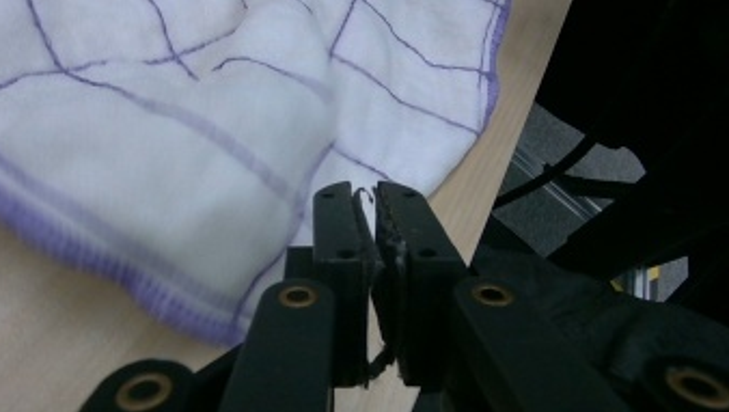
Tell me the distance from the camera to pixel (152,354). 4.8 in
Give me the depth of pixel (475,236). 8.1 in
More than 10 in between the camera and pixel (648,180)? Write 1 for yes and 0 for no. 1
Work out how far pixel (361,309) is from the camera's viewpoint. 3.1 in
What's the distance to pixel (48,376) from the camera position? 4.3 in
Is pixel (24,408) less than 2.5 in away from where the picture was taken? Write 1 for yes and 0 for no. 0
What's the distance from my viewpoint to pixel (160,1)? 7.0 in
